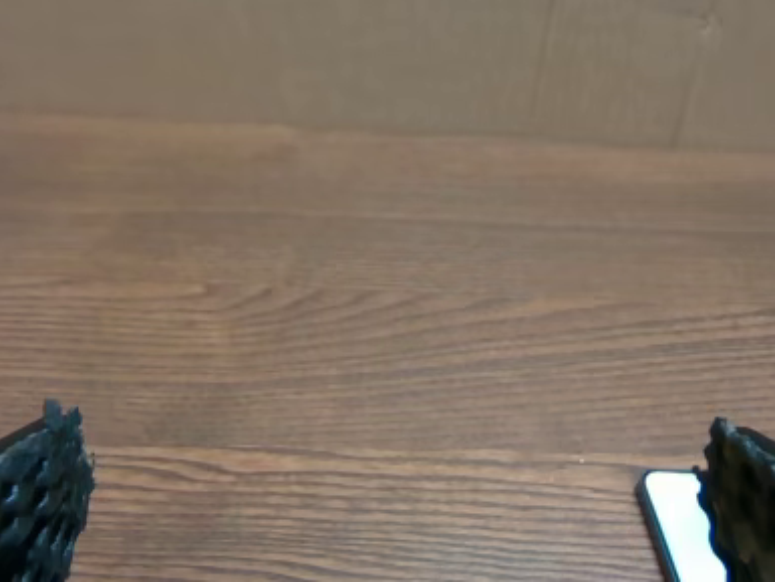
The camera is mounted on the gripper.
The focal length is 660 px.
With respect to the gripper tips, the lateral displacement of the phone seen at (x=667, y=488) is 4.6 in to the right.
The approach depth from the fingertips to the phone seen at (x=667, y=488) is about 5.3 in.
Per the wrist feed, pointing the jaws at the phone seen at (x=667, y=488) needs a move down.
